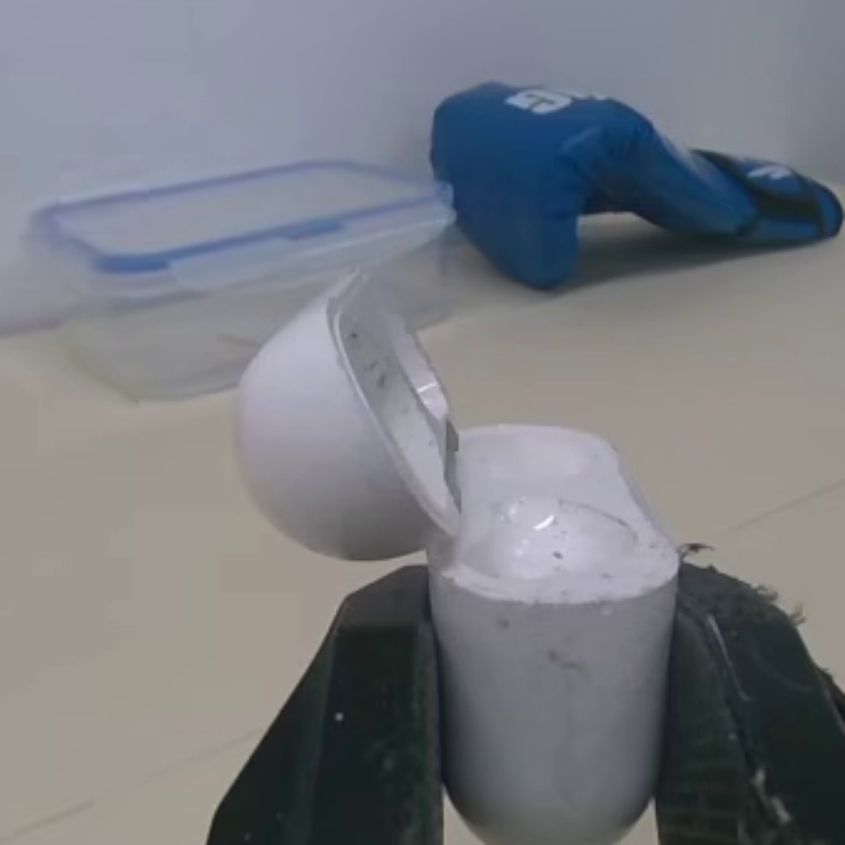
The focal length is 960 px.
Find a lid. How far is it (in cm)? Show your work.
Location: (345, 432)
Endpoints: (289, 325), (403, 552)
Span in the image = sqrt((403 - 289)**2 + (552 - 325)**2) = 254 px
True span ~ 2.1 cm
Depth = focal length * true span / span in the image = 960 * 2.1 / 254 = 7.9 cm
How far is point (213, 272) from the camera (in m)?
0.47
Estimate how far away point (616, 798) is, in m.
0.08
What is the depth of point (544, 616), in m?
0.07
